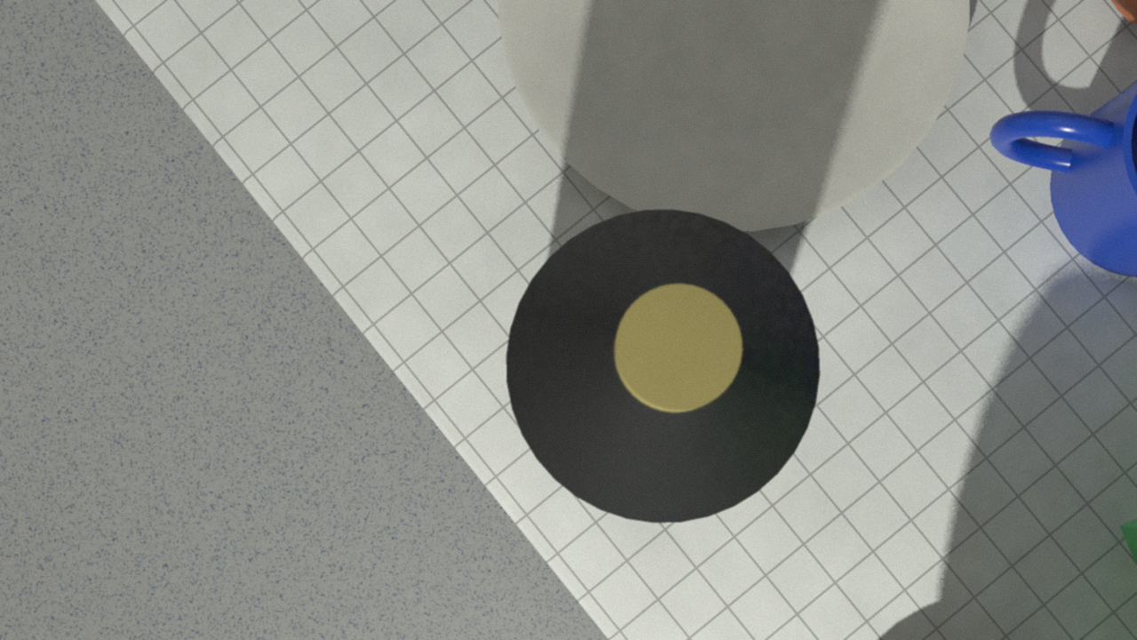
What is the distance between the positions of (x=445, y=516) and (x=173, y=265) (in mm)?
334

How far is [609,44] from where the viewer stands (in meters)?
0.759

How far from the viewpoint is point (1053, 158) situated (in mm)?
730

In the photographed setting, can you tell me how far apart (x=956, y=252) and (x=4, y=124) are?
3.803 feet

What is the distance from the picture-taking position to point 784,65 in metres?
0.758

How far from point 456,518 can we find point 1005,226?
97.0 cm

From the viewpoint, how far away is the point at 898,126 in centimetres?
74.1

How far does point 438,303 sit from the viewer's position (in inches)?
29.70

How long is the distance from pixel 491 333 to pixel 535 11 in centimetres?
13.1

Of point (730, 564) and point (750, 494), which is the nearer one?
point (750, 494)

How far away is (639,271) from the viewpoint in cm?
48.3

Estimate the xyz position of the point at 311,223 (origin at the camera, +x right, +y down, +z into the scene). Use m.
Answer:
(-0.105, -0.039, 0.757)

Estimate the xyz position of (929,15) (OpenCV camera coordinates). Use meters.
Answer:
(0.145, -0.122, 0.746)

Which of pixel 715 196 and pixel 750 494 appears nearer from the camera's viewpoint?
pixel 750 494

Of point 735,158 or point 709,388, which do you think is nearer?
point 709,388

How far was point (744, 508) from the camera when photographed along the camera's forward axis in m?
0.747

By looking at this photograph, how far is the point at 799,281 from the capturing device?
755 mm
